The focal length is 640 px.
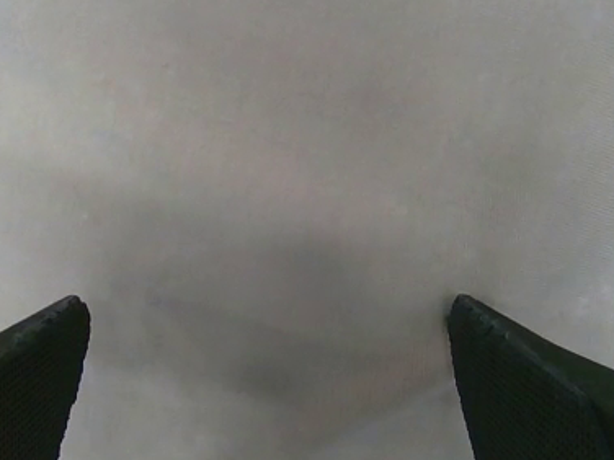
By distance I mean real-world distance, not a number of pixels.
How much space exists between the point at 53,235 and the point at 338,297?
0.244ft

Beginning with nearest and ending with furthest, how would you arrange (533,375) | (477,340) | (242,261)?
(533,375)
(477,340)
(242,261)

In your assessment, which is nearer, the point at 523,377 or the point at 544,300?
the point at 523,377

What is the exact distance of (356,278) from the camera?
15.3 centimetres

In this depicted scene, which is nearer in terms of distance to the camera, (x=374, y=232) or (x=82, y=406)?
(x=374, y=232)

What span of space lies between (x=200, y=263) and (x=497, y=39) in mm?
85

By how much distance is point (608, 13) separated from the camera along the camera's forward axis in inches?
5.13

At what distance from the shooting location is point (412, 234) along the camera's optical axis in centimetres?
14.9

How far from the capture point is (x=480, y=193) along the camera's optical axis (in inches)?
5.66

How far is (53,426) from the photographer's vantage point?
0.123 m

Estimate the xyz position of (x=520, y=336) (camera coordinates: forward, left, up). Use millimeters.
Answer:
(116, -38, -19)

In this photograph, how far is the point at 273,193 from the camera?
15.0cm

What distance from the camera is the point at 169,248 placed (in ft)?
0.518

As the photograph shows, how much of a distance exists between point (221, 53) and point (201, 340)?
0.235 ft

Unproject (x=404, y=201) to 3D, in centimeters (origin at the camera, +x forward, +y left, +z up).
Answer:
(14.7, -2.2, 0.6)

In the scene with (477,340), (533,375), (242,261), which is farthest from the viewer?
(242,261)

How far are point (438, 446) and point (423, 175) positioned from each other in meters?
0.070

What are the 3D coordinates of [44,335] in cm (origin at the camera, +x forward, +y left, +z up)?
(11.9, 5.0, -2.0)

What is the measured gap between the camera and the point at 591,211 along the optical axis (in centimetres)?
14.2

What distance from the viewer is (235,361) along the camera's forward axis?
16.4 centimetres

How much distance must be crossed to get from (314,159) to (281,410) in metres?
0.066

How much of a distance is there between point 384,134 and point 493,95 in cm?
2.4

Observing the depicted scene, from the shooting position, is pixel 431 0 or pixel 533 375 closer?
pixel 533 375
